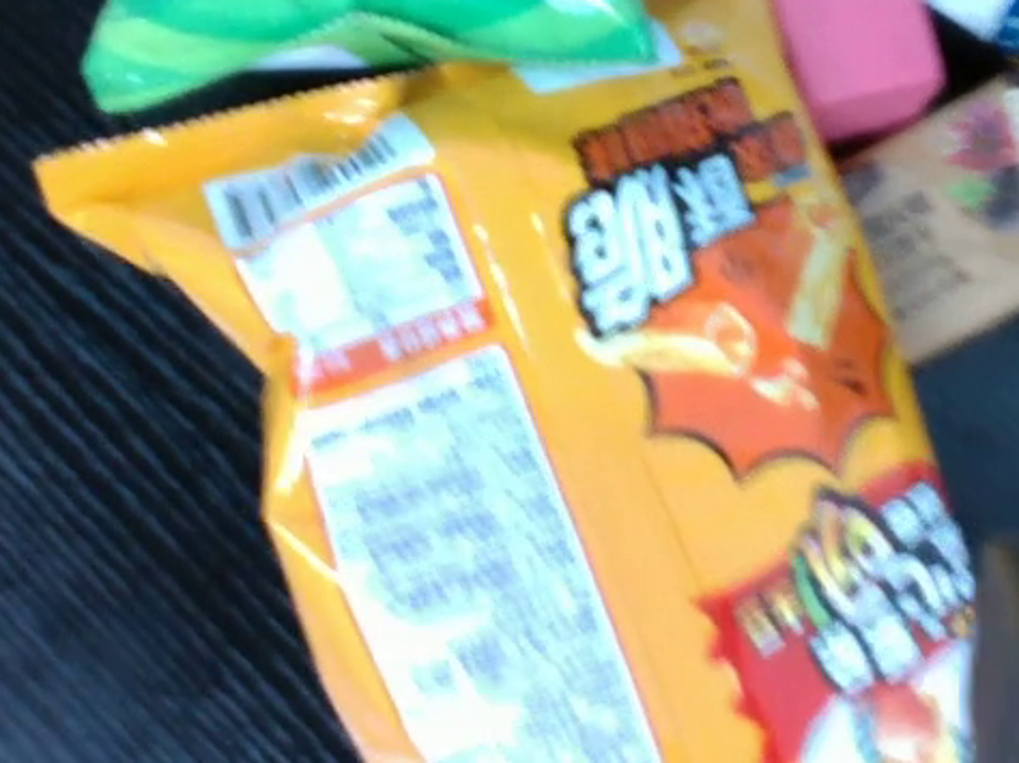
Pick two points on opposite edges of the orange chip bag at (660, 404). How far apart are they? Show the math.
True size ~ 13.5 cm
Edge pixels: (275, 541), (887, 325)
Apparent size = sqrt((887 - 275)**2 + (541 - 325)**2) = 649 px
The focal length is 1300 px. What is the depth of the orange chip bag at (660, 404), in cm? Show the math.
Depth = focal length * true size / apparent size = 1300 * 13.5 / 649 = 27.0 cm
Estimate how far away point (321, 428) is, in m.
0.252
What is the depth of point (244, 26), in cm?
28.9
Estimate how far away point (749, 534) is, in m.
0.252
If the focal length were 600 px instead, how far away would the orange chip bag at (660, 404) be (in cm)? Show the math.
Depth = focal length * true size / apparent size = 600 * 13.5 / 649 = 12.5 cm
